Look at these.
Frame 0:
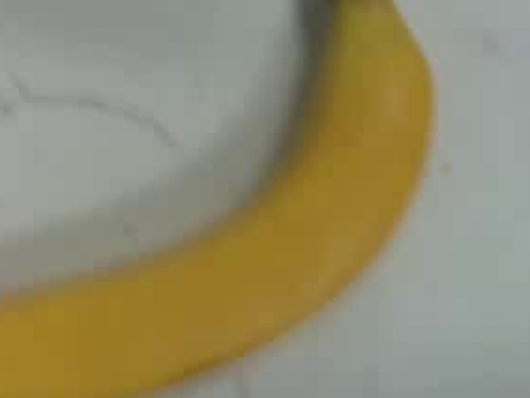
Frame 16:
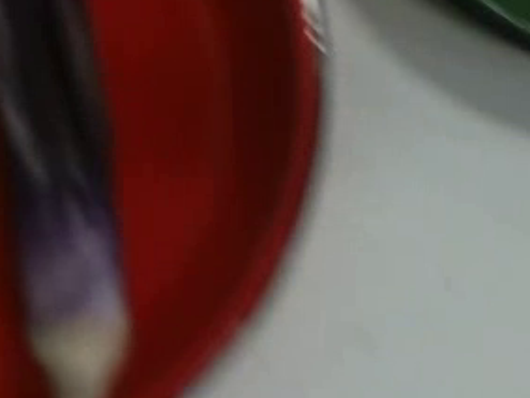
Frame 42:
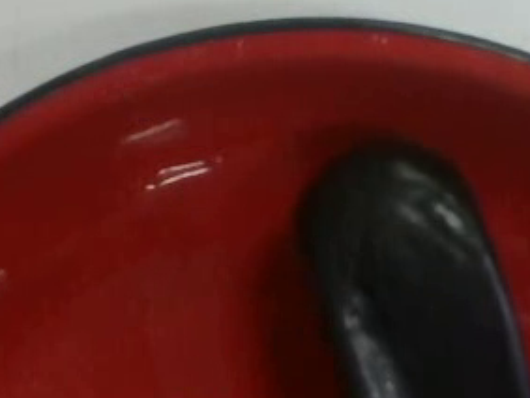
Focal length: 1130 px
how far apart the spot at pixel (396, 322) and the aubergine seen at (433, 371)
1.2 cm
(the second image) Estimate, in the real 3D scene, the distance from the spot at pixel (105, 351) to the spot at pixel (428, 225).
11.1 cm
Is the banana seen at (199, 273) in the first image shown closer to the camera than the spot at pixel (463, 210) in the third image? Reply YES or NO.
NO
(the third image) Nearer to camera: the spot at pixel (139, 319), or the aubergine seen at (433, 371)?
the aubergine seen at (433, 371)
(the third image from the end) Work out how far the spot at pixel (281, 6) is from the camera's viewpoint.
35.3 cm
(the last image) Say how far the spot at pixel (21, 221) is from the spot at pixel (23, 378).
3.7 cm
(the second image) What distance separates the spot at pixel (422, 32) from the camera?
37.0 cm
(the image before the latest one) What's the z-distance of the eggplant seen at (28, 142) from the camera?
33.2 cm
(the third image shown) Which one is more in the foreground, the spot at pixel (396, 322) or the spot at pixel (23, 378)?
the spot at pixel (396, 322)
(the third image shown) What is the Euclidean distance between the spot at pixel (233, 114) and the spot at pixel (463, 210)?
5.6 cm
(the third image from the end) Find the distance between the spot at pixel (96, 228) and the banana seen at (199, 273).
3.9 cm
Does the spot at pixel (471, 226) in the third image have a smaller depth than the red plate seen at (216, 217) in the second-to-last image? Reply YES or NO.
YES
